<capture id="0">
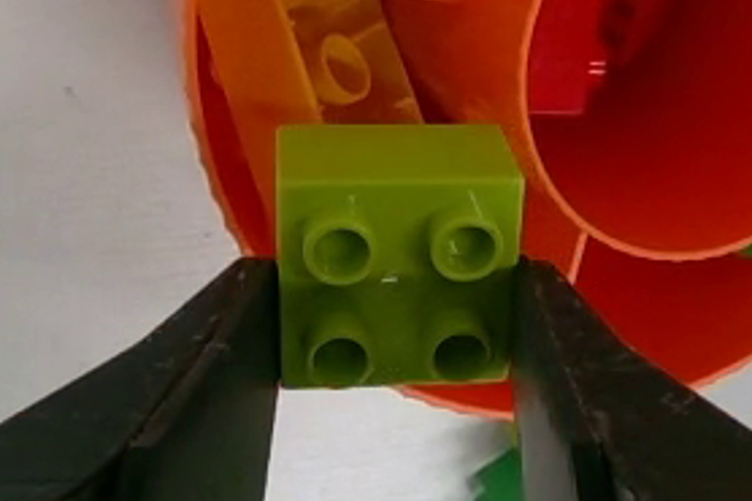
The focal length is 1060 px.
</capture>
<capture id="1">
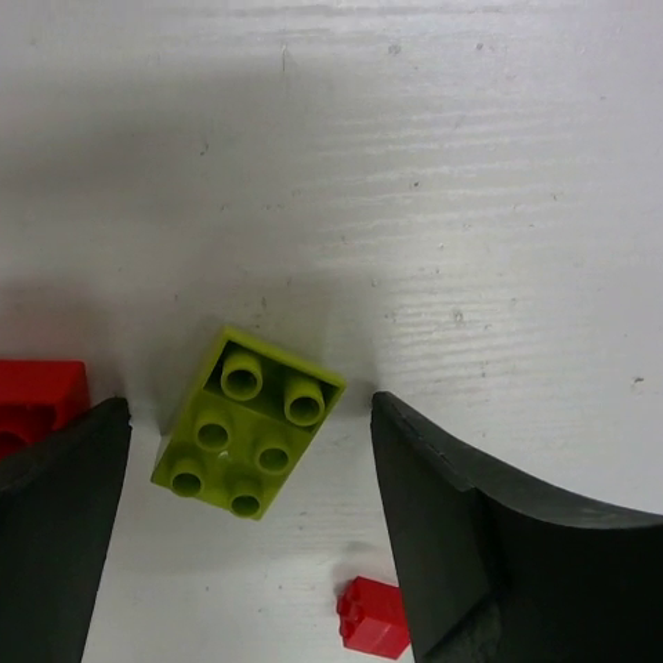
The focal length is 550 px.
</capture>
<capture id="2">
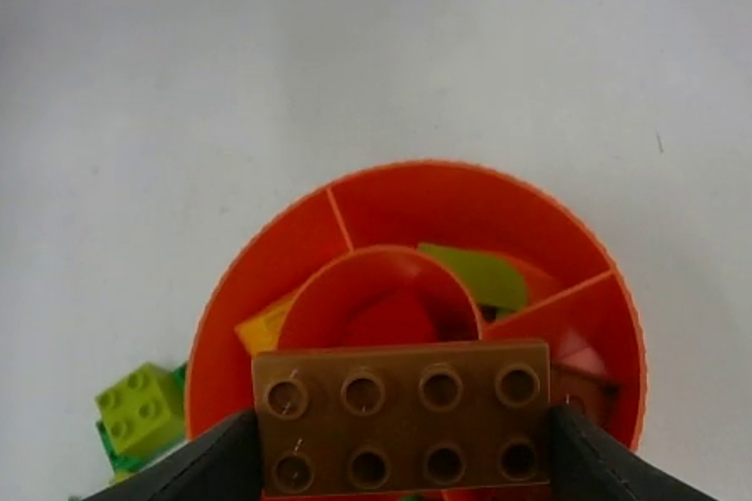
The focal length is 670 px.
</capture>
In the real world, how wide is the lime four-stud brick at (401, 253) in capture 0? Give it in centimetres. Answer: 3.1 cm or so.
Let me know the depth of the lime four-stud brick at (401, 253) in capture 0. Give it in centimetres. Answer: I'd estimate 13.6 cm.
